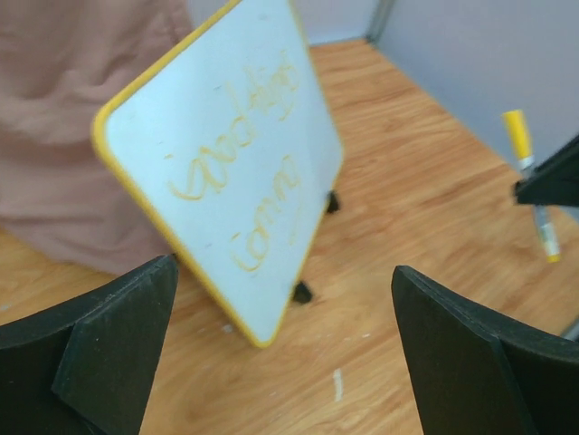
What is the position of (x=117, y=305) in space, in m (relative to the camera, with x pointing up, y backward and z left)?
(-0.022, -0.098, 0.044)

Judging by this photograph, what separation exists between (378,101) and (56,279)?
635mm

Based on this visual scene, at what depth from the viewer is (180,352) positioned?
1.341ft

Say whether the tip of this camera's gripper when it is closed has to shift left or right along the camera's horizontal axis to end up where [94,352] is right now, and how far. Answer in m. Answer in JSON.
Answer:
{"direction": "left", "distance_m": 0.042}

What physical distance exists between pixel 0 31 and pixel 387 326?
0.487 metres

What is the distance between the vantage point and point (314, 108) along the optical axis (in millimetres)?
529

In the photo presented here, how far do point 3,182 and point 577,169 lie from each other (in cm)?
54.9

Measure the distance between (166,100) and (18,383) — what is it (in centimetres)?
27.0

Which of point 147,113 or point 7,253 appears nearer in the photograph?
point 147,113

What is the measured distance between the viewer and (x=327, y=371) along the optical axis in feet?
1.410

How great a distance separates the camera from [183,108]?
1.029 feet

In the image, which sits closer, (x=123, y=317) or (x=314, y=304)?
(x=123, y=317)

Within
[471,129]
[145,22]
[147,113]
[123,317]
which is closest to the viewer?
[123,317]

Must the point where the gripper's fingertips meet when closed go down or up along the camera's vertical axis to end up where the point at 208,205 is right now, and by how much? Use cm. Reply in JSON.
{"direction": "up", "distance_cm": 3.0}

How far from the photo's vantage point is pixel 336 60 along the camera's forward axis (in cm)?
84.6

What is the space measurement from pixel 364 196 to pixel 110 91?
1.238ft

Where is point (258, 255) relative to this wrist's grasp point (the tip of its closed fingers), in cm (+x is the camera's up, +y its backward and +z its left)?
(-1.8, -24.6, 2.9)

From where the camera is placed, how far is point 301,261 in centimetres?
47.2

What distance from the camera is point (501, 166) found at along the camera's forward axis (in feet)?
2.413

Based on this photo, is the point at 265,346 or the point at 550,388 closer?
the point at 550,388

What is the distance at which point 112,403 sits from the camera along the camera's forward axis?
96 millimetres

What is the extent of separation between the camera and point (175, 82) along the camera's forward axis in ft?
1.007

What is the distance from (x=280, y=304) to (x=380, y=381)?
5.67 inches

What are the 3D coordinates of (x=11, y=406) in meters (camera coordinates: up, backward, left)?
(-0.030, -0.061, 0.045)

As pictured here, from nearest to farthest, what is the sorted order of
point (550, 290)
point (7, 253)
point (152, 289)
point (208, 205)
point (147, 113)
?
point (152, 289) < point (147, 113) < point (208, 205) < point (7, 253) < point (550, 290)

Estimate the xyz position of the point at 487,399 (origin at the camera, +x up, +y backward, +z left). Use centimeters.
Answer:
(-3.7, -7.9, -4.0)

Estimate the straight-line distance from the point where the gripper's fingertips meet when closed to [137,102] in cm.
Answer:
19.3
